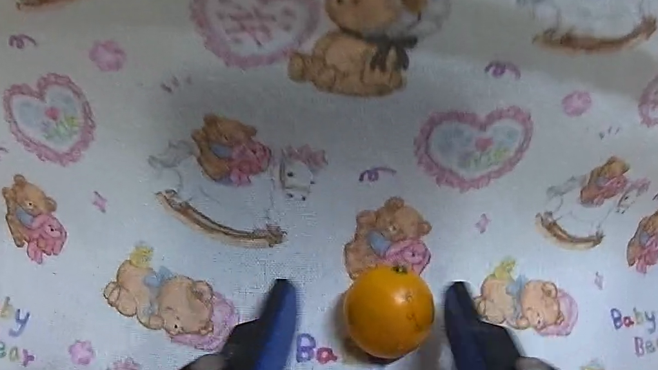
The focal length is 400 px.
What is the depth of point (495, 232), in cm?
13.9
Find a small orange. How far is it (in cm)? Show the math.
Pixel: (388, 308)
Opposite edges: (343, 312), (433, 312)
Apparent size = 433 - 343 = 90 px
True size ≈ 2.7 cm
Depth = focal length · true size / apparent size = 400 · 2.7 / 90 = 12.0 cm
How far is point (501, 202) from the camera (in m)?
0.132
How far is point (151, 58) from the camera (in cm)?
8.4
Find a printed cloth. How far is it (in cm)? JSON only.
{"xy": [226, 43], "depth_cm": 8.4}
